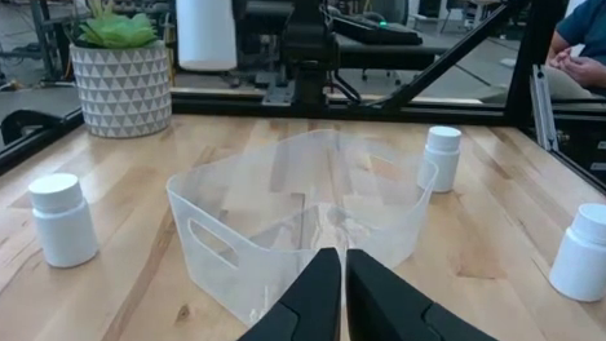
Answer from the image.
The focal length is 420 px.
(1) Which half of the photo, left or right, would you crop off to keep the white cap at (x=56, y=190)?
Solution: Right.
(2) Going by the picture, should the bottle at (x=66, y=235) be shifted left or right to make it more off-centre?
Solution: Left.
